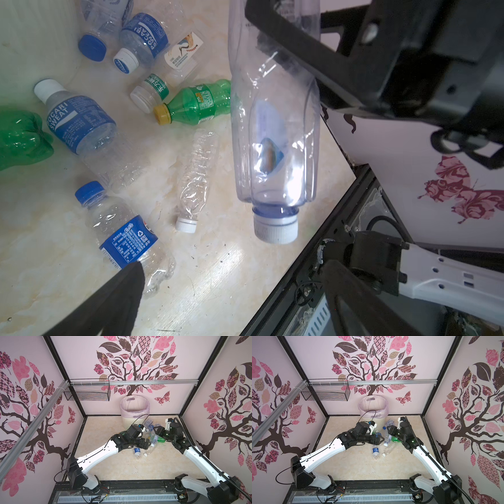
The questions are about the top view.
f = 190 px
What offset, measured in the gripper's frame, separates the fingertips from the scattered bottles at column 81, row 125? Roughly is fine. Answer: 18 cm left, 2 cm up, 17 cm forward
